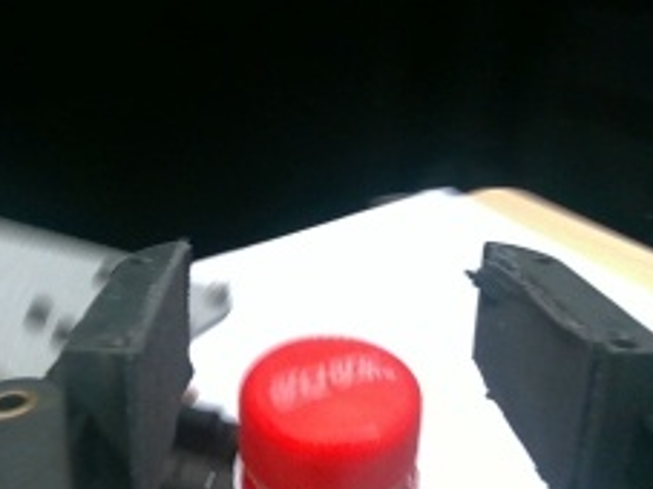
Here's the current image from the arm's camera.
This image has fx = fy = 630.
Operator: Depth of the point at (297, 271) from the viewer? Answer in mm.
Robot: 529 millimetres
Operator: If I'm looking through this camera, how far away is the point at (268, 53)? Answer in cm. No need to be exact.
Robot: 119 centimetres
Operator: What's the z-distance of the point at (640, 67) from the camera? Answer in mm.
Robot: 1370 millimetres
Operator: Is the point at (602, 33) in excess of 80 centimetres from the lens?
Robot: Yes
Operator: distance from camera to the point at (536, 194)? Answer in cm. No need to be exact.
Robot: 158 centimetres
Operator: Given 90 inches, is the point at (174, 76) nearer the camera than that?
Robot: Yes
